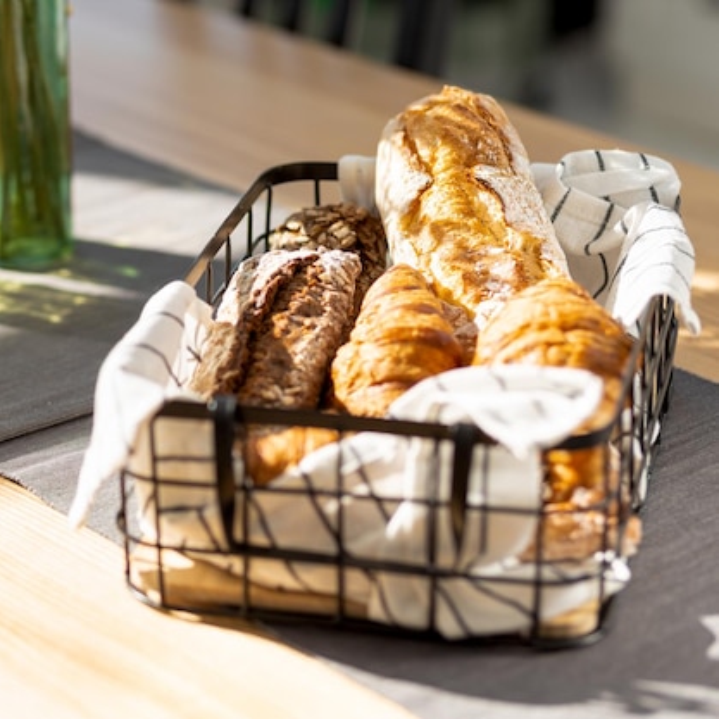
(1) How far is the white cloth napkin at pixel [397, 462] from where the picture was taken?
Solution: The white cloth napkin at pixel [397, 462] sits 113.2 centimeters from the camera.
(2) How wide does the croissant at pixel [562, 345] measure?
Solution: To fit around the croissant at pixel [562, 345], the fingers should spread 7.9 centimeters.
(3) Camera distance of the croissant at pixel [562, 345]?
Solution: Seen from the camera, the croissant at pixel [562, 345] lies at a depth of 116.1 centimeters.
